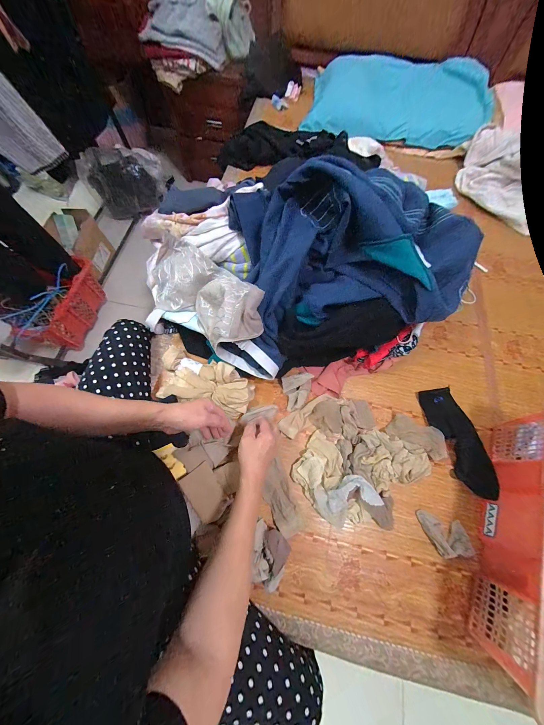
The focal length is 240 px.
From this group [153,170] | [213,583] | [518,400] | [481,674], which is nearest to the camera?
[213,583]

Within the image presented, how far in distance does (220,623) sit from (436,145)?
149.2 cm

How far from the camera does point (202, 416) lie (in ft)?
1.398

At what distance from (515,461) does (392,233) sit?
1.694 ft

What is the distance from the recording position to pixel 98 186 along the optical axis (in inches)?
47.64

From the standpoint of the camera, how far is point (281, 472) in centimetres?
53.0

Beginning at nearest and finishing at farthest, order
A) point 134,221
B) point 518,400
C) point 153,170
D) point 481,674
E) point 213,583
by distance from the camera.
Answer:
point 213,583 → point 481,674 → point 518,400 → point 153,170 → point 134,221

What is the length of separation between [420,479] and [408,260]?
0.459 m

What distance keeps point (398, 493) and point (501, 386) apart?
0.398m

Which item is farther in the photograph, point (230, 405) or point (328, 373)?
point (328, 373)

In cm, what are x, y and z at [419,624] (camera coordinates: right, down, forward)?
(27.2, 48.3, 44.5)

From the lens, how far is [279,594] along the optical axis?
461mm

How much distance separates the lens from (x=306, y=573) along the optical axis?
0.474m

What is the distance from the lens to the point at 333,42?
3.461 feet

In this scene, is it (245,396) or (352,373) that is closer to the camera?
(245,396)

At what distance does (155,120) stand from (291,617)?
6.648 feet

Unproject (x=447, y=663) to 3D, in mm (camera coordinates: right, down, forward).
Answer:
(310, 531, 426)

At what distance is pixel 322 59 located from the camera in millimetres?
1108

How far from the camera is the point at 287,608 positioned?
45.3 cm

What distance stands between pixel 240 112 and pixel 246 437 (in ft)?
5.132

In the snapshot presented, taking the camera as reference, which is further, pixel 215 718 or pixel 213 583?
pixel 213 583

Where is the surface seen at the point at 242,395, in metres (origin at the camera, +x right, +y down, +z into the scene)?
(-0.067, 0.075, 0.553)

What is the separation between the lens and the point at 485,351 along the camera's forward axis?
661 millimetres
